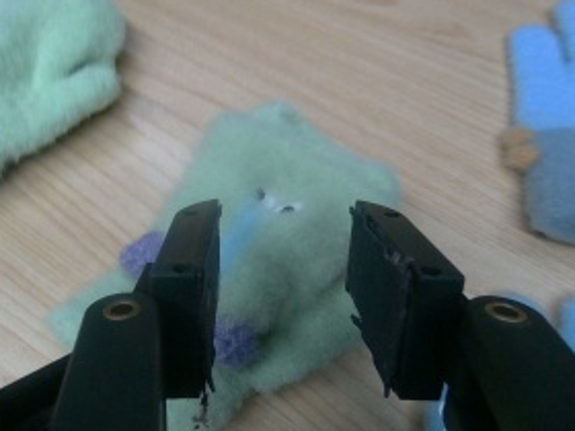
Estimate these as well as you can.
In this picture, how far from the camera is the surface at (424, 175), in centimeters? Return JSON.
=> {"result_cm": 17.5}
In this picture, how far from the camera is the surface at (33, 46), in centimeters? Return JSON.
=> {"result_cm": 16.4}
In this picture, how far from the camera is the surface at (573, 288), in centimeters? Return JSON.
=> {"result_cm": 16.0}
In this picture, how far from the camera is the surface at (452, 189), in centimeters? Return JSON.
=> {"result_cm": 17.3}
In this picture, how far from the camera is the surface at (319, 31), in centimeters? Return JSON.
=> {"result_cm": 20.6}
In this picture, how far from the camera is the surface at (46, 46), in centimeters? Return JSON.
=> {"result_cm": 16.4}
